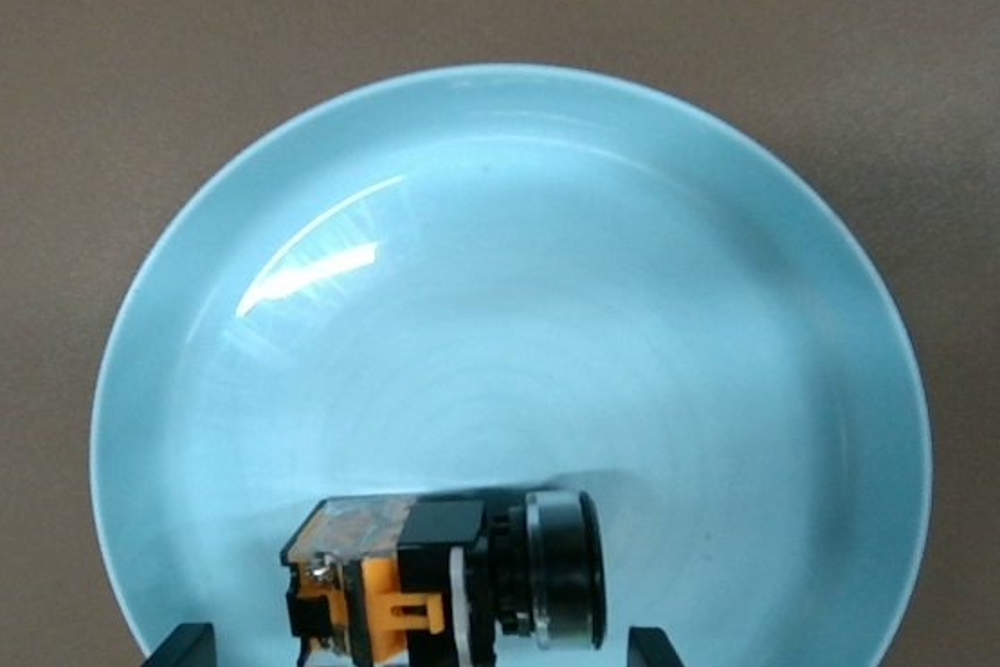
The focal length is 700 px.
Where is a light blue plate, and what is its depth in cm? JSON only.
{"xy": [516, 283], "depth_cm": 16.1}
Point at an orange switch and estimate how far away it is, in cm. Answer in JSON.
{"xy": [444, 593], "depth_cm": 14.2}
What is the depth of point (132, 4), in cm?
15.8
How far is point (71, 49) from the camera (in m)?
0.161
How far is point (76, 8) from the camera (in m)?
0.159
